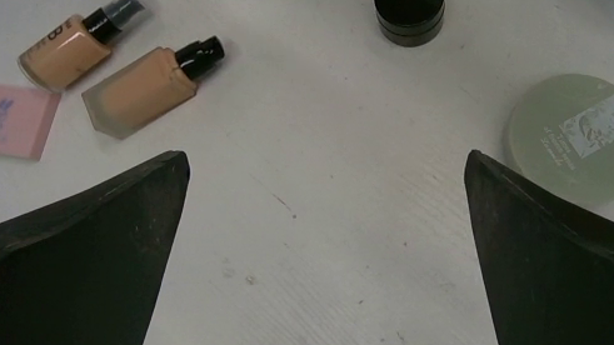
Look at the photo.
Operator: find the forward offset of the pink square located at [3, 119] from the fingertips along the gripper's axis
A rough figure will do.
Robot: 14 centimeters.
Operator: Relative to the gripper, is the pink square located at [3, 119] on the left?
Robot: Yes.
